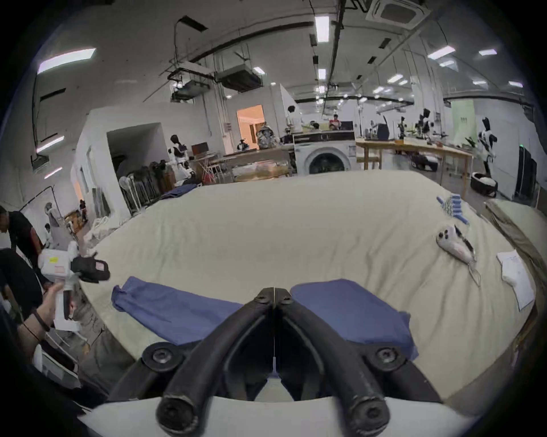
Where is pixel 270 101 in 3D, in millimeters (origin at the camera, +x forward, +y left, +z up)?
(5221, 124, 4521)

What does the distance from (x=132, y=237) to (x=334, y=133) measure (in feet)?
5.53

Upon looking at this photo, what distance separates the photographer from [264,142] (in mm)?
1697

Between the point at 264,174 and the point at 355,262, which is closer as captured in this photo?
the point at 355,262

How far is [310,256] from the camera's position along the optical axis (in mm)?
384

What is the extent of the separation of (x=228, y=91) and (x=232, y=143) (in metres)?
2.36

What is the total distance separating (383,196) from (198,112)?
700.1cm

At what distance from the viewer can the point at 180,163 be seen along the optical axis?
3482 mm

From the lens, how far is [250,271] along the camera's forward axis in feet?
1.23

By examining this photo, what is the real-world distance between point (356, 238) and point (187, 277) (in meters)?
0.47

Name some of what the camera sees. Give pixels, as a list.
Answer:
- white handheld controller (455, 245)

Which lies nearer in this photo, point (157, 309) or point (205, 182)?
point (157, 309)

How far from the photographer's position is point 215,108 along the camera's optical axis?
5.07m

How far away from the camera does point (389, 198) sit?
559 mm

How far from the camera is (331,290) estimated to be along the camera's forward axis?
0.28m

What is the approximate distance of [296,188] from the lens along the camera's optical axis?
0.85 metres

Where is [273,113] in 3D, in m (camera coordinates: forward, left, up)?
(5.437, 0.003, 4.091)

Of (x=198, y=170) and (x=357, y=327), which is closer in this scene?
(x=357, y=327)
